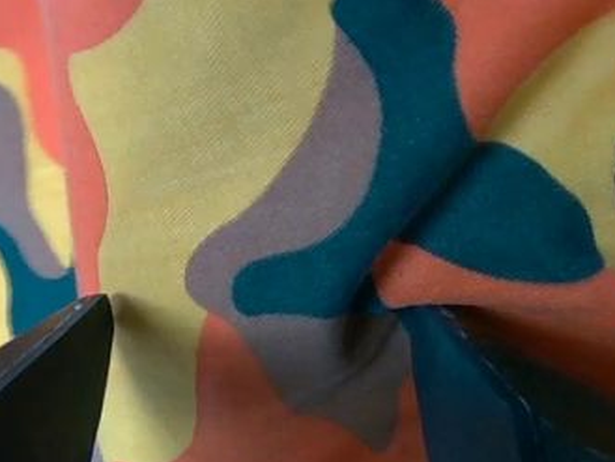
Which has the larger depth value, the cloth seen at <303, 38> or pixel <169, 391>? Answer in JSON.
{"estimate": "pixel <169, 391>"}
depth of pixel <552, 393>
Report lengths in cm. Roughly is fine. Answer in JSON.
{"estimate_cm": 9}
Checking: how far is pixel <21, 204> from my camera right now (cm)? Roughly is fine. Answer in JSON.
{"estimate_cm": 20}
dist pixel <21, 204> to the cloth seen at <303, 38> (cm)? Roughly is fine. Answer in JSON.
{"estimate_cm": 12}
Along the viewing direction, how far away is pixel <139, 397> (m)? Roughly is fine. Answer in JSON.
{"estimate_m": 0.15}
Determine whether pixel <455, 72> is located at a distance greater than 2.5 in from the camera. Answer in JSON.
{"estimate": true}
